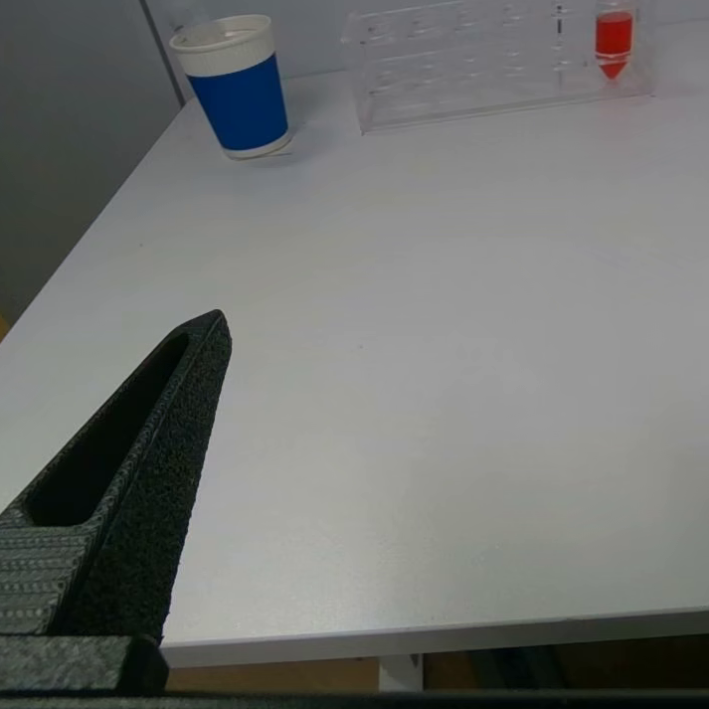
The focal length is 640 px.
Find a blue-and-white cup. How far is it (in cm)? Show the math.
Position in the image: (225, 49)
Endpoints: (196, 95), (280, 80)
Span in pixels = sqrt((280 - 196)^2 + (95 - 80)^2) = 85 px
Real span: about 6.5 cm
Depth = focal length * real span / span in pixels = 640 * 6.5 / 85 = 48.9 cm
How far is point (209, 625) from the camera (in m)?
0.227
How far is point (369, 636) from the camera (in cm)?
21.9
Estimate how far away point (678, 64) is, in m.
0.556
